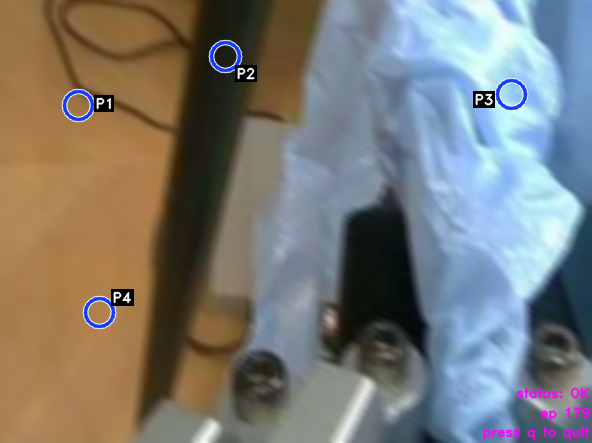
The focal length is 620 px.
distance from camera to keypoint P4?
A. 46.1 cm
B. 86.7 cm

B. 86.7 cm

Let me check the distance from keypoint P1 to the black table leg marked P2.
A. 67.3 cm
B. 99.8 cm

A. 67.3 cm

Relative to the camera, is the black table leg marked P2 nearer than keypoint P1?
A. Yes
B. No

A. Yes

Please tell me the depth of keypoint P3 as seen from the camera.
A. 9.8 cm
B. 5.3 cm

A. 9.8 cm

